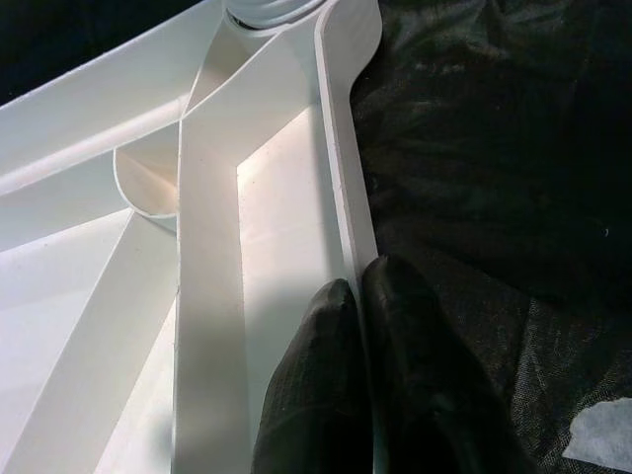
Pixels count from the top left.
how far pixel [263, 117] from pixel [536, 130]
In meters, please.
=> Best guess: 0.098 meters.
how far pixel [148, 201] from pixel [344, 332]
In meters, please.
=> Best guess: 0.130 meters.
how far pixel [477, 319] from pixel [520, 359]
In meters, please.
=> Best guess: 0.015 meters.
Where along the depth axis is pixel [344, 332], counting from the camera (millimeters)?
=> It's roughly 71 millimeters from the lens.
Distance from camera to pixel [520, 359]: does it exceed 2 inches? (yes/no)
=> Yes
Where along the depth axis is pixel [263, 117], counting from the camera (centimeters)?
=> Roughly 15.9 centimeters.
